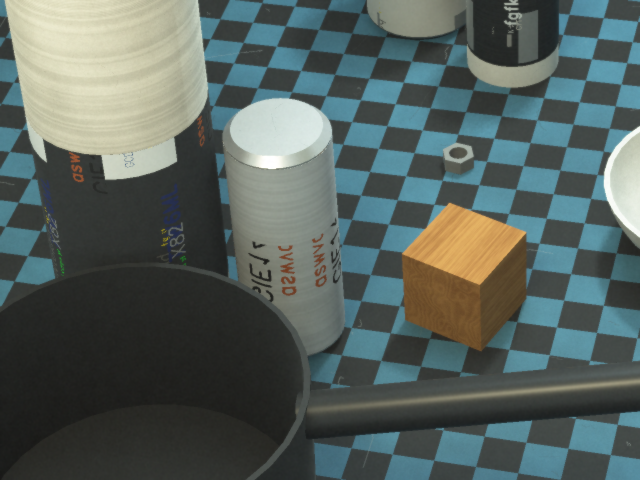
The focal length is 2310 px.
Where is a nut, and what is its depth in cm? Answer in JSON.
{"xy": [458, 158], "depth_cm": 129.9}
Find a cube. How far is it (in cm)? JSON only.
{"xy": [465, 276], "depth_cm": 115.7}
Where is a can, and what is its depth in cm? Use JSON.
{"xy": [287, 214], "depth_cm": 111.7}
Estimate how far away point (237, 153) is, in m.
1.105
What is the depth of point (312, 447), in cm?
105.6
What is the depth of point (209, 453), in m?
1.134
